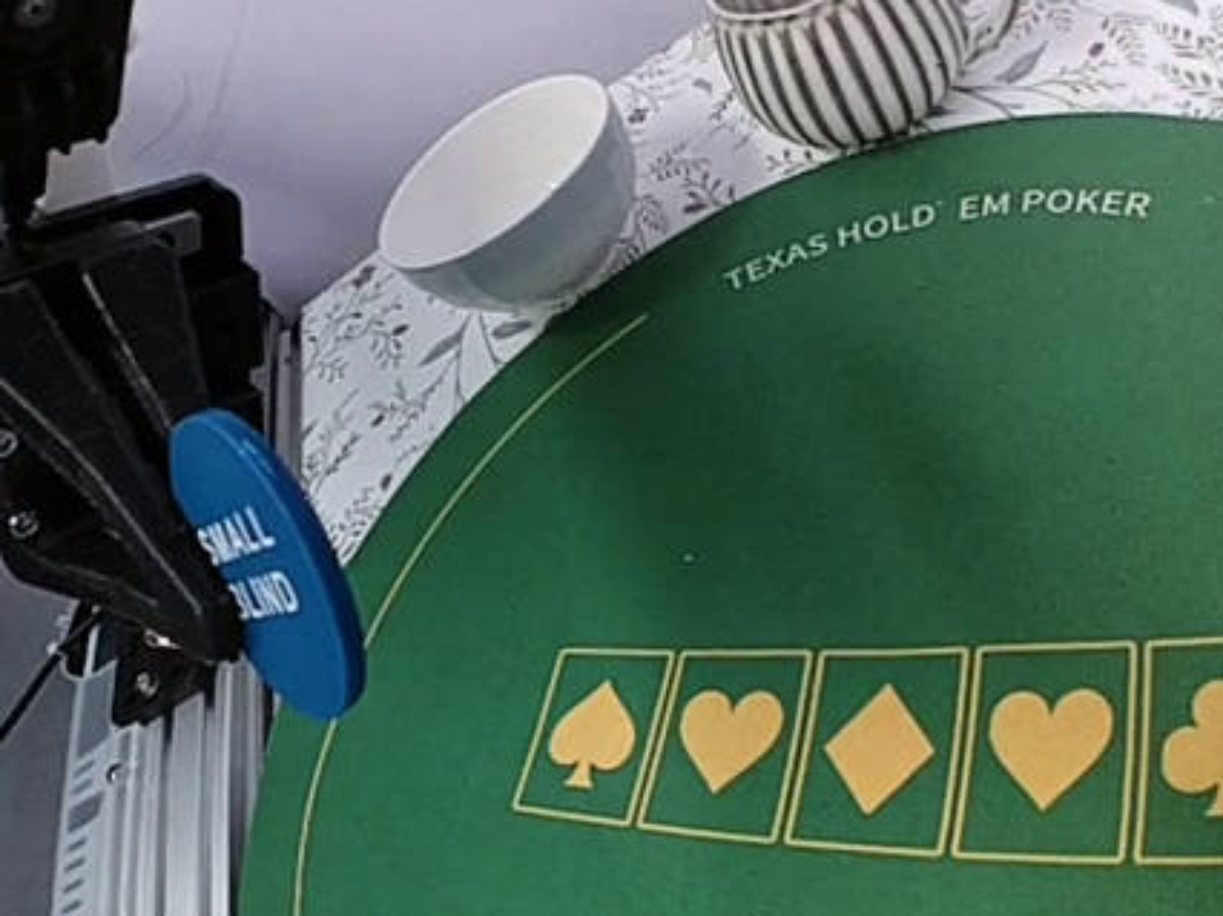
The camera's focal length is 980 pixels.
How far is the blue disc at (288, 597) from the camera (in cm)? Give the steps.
Actual size ≈ 4.6 cm
Edges: (205, 412), (341, 716)
Size in the image = sqrt((341 - 205)^2 + (716 - 412)^2) = 333 px
Distance from the camera = focal length * actual size / size in the image = 980 * 4.6 / 333 = 13.5 cm
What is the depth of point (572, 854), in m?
0.27
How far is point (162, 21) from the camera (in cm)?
52.4
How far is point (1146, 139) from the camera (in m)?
0.28
